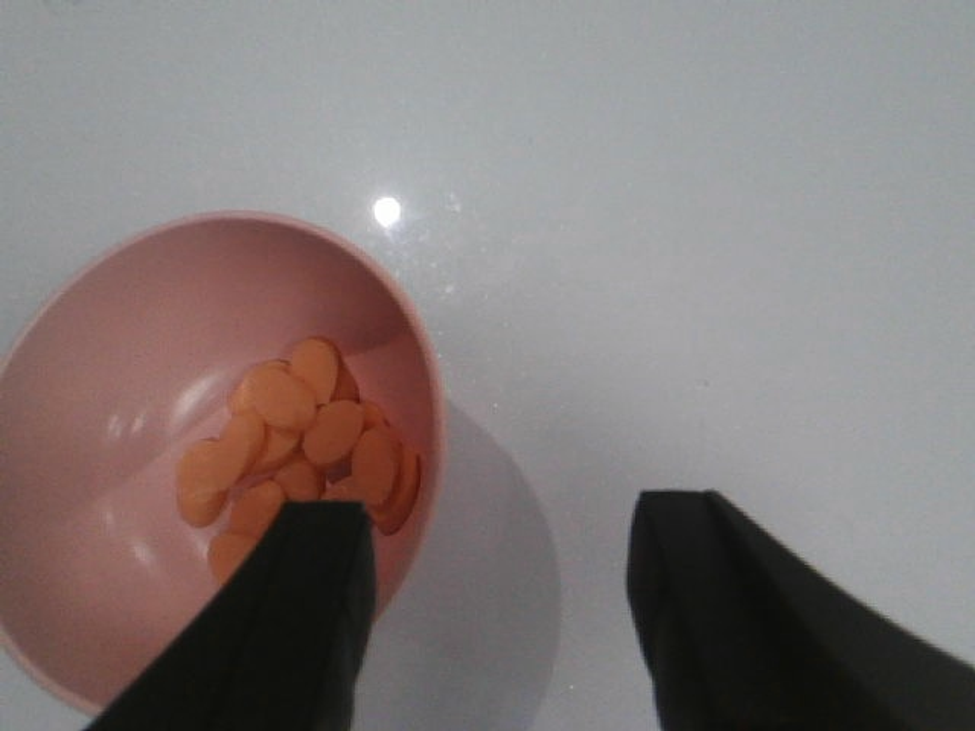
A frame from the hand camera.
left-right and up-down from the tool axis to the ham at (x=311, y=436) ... left 59 mm, down 40 mm
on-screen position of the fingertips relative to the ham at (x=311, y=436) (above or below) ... below
